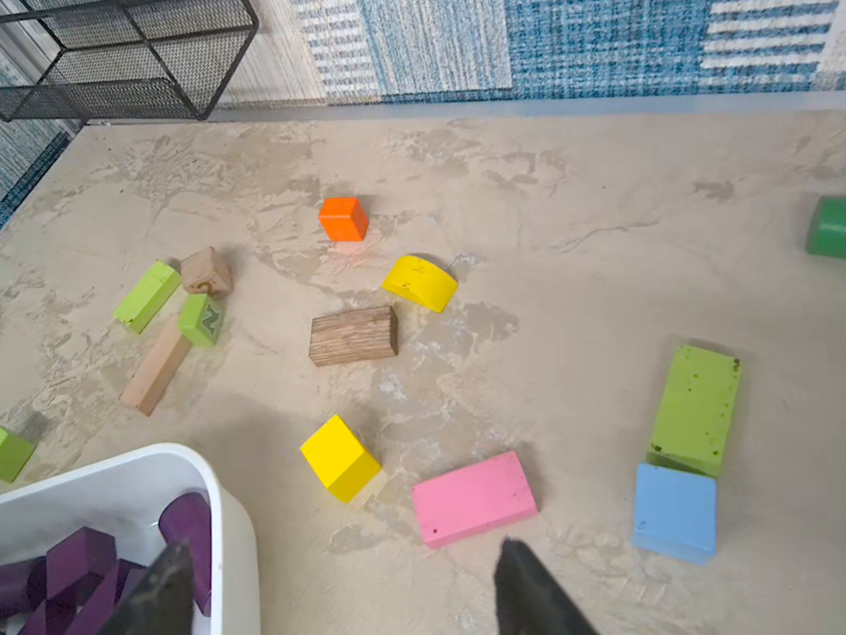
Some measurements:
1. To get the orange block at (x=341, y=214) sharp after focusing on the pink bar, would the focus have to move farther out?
Yes.
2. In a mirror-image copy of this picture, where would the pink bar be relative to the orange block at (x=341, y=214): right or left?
Left.
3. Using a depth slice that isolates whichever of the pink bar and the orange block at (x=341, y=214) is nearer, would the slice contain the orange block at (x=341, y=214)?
No.
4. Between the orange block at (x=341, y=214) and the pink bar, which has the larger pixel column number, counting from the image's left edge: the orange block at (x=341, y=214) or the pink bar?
The pink bar.
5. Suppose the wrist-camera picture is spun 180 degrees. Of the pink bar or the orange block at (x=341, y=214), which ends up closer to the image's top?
The pink bar.
